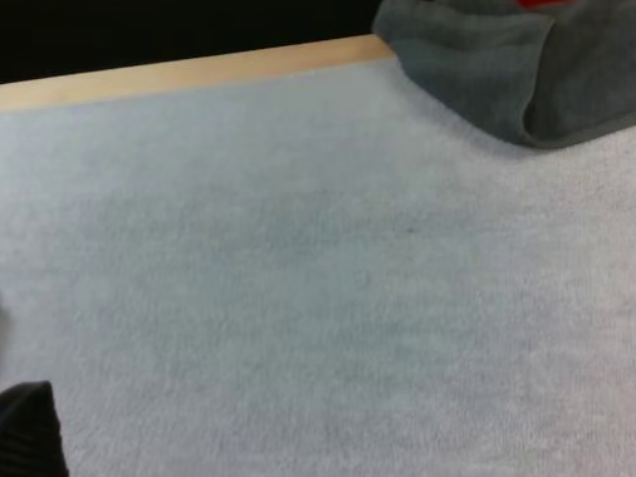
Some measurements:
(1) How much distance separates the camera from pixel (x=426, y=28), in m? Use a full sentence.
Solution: The distance from the camera to pixel (x=426, y=28) is 0.635m.
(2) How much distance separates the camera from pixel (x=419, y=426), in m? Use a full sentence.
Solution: The distance from the camera to pixel (x=419, y=426) is 0.453m.
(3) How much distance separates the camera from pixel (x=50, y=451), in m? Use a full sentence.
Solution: The distance from the camera to pixel (x=50, y=451) is 0.096m.
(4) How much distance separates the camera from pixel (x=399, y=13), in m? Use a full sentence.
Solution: The distance from the camera to pixel (x=399, y=13) is 0.650m.
